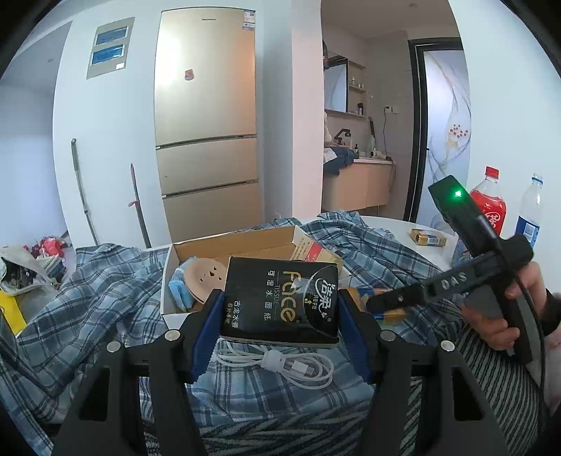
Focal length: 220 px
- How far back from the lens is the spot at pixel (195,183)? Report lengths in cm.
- 99.7 centimetres
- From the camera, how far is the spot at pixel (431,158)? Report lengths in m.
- 1.526 metres
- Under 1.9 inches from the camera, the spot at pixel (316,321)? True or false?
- False
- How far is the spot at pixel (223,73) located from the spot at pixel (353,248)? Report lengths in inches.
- 40.6 inches
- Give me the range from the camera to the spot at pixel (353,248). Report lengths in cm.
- 41.2 centimetres
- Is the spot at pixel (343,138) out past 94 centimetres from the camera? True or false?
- True
